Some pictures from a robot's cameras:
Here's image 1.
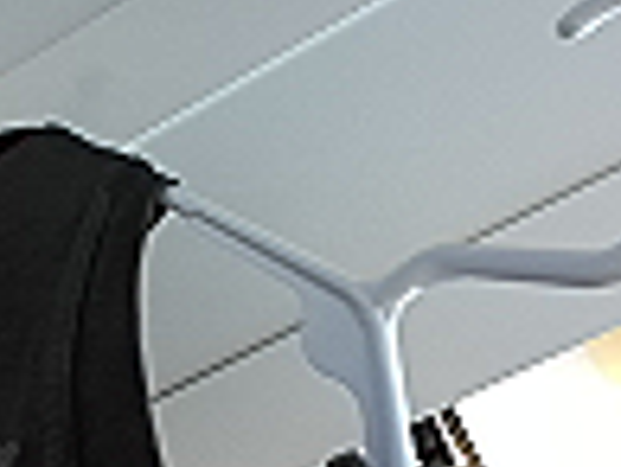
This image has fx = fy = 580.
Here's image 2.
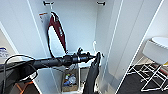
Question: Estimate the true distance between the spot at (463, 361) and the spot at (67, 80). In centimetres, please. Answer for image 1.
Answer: 35.6 centimetres.

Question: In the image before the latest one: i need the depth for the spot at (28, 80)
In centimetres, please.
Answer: 42.4 centimetres.

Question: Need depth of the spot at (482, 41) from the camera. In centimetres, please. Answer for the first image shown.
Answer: 40.6 centimetres.

